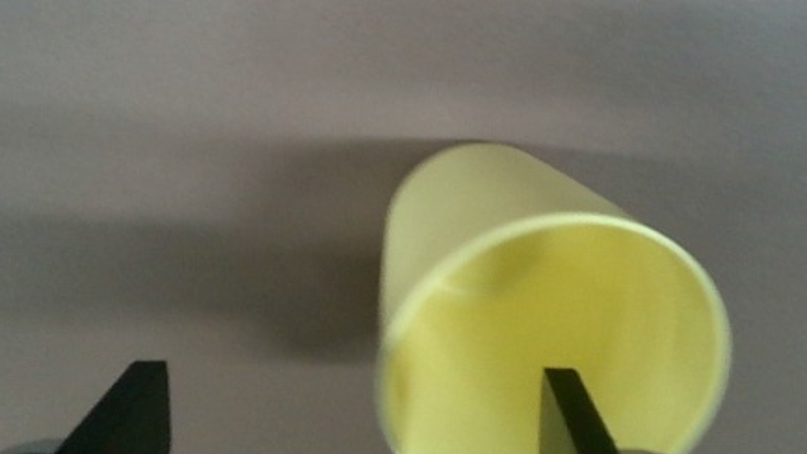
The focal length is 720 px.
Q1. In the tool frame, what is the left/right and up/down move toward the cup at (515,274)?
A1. right 4.7 cm; up 1.4 cm

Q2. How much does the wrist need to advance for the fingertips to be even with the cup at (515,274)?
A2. 6.9 cm

